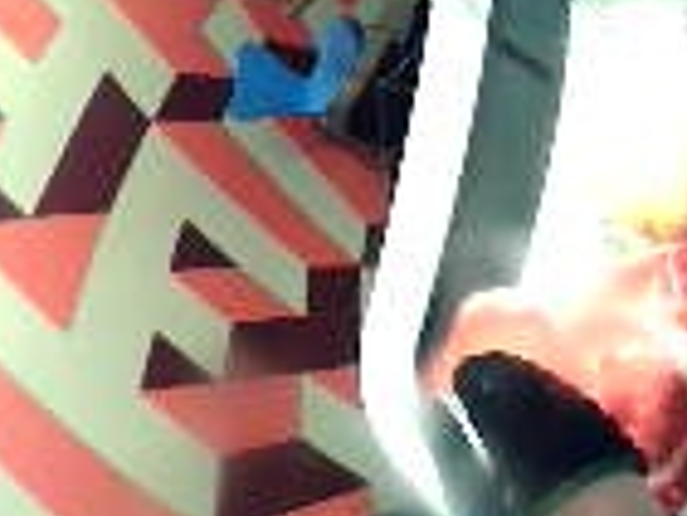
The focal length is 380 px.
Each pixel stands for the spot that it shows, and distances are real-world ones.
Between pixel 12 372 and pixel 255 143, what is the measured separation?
5.574ft

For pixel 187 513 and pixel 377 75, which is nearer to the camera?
pixel 187 513

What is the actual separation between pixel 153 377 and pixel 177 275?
0.469 metres

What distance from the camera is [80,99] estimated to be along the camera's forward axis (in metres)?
1.653

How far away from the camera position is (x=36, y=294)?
3.781ft

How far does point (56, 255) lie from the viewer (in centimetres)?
127.7

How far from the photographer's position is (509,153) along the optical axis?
216 millimetres

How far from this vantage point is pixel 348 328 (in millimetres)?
1720

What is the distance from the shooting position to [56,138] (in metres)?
1.524

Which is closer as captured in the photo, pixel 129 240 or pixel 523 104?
pixel 523 104

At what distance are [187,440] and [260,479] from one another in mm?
279

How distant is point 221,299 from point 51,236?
30.89 inches

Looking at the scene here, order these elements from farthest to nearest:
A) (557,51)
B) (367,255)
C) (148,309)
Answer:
(367,255) → (148,309) → (557,51)

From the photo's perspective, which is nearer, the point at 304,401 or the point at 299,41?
the point at 304,401

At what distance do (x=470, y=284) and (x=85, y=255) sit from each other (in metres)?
1.584

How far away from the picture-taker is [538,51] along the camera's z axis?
8.03 inches

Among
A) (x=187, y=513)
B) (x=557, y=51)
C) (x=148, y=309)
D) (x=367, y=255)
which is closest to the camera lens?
(x=557, y=51)

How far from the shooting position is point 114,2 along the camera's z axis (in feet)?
5.262

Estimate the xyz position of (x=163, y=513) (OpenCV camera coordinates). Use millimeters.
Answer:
(-540, 765, 899)

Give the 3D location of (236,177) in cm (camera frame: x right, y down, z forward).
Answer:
(-56.0, -43.7, 195.6)

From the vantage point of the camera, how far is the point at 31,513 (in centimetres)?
71.3

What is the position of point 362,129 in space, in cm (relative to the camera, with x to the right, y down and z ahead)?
(13.9, -89.0, 256.1)

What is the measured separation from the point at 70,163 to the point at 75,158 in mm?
37
